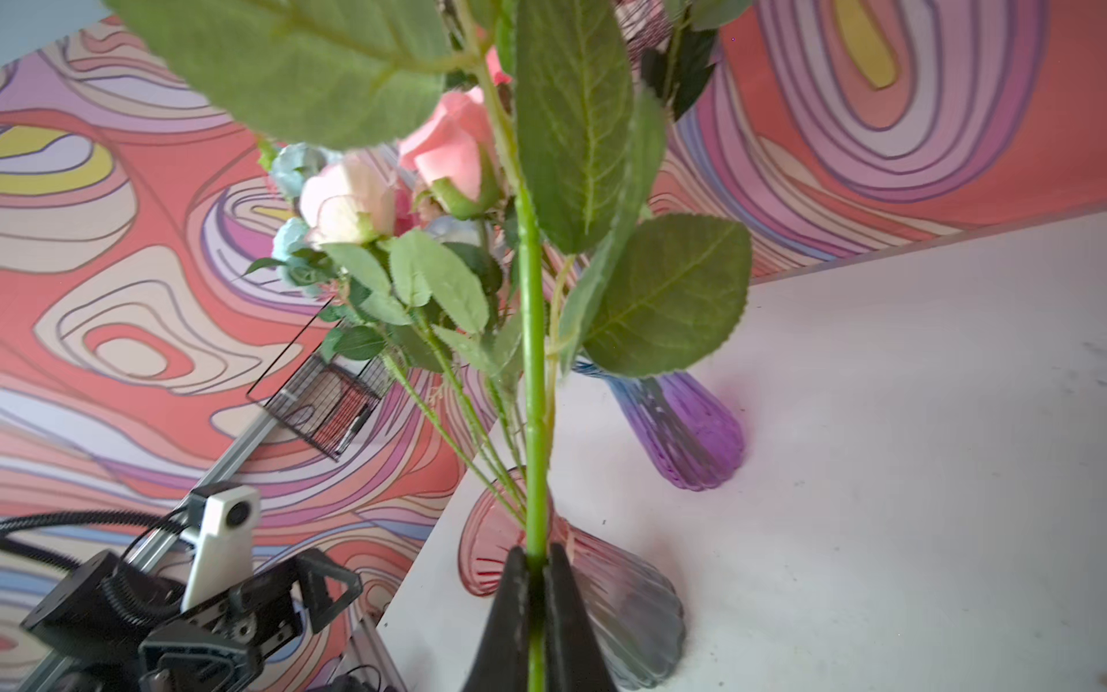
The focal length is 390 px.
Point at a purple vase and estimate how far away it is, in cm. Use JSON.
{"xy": [686, 428], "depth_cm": 40.6}
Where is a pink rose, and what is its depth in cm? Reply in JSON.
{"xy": [347, 200], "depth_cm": 27.0}
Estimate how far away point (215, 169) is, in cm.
69.1
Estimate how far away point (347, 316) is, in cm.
38.2
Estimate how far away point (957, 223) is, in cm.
44.6
